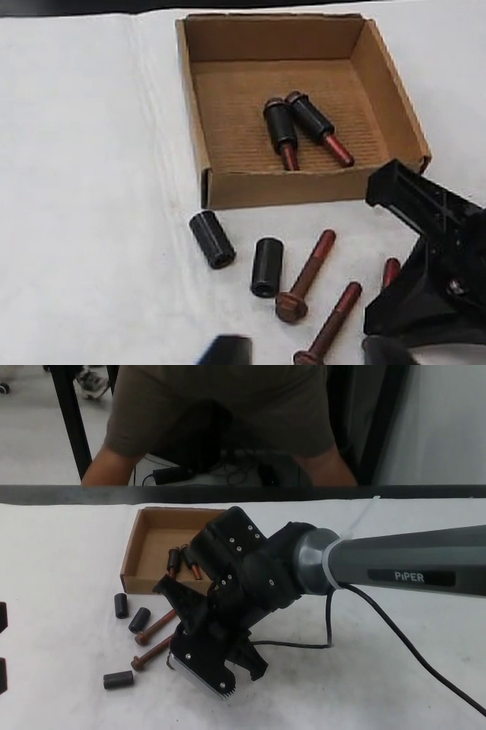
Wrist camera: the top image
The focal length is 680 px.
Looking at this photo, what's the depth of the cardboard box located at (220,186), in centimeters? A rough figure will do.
Its depth is about 43 centimeters.
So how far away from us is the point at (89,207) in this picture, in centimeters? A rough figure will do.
Roughly 44 centimeters from the viewpoint.
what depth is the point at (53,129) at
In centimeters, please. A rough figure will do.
I'd estimate 48 centimeters.
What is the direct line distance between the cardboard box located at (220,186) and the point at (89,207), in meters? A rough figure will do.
Roughly 0.08 meters.
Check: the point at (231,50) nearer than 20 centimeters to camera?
No.
